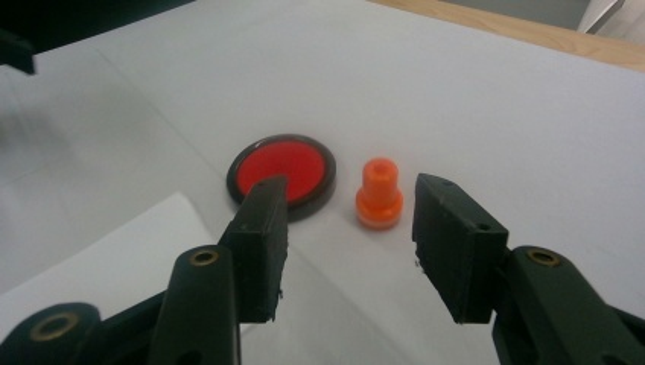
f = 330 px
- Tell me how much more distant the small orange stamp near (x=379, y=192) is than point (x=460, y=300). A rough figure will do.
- 10 centimeters.
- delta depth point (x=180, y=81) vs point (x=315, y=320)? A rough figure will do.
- 17 centimeters.
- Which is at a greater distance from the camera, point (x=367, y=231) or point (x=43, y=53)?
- Point (x=43, y=53).
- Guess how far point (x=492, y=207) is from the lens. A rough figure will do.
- 19 centimeters.
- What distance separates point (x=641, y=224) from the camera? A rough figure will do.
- 17 centimeters.
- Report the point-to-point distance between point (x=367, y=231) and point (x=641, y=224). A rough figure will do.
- 14 centimeters.
